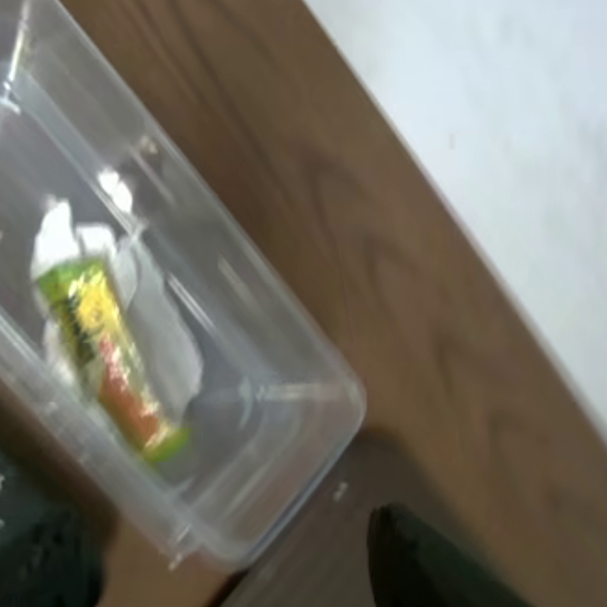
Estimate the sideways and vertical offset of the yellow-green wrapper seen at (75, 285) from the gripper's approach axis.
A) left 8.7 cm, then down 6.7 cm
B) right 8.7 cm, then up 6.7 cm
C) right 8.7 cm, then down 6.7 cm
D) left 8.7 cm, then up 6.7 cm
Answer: A
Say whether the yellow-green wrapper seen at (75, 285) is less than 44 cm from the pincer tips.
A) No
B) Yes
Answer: B
